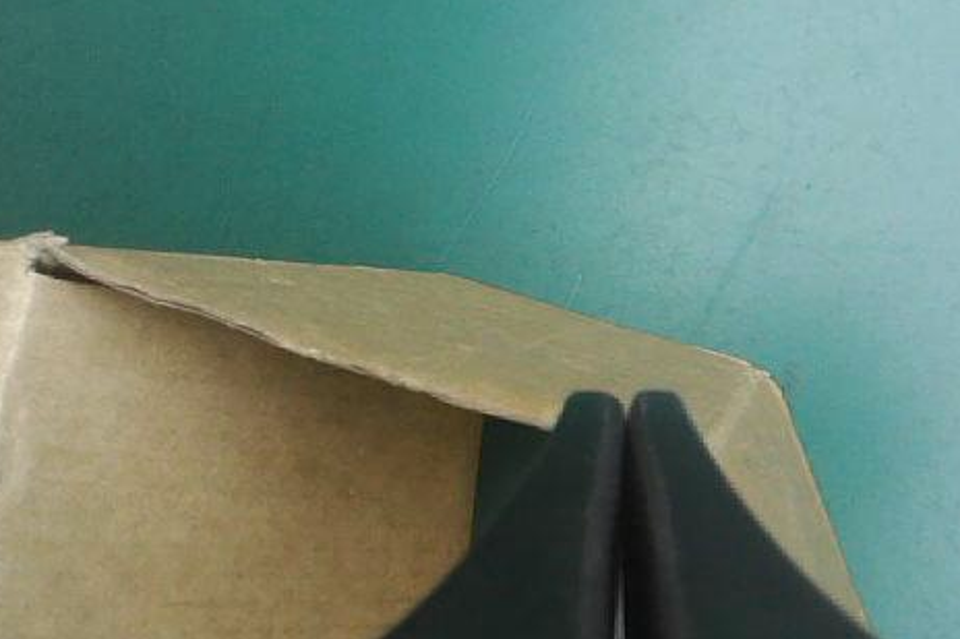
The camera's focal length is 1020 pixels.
Input: distance from fingertips to the plain teal-green cover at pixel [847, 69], in centimeters? Round it. Just the number.
Output: 22
